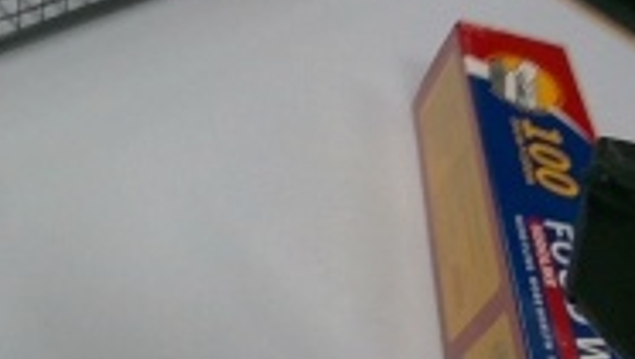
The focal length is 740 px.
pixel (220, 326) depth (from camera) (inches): 10.6
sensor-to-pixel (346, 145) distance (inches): 13.8
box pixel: (496, 244)
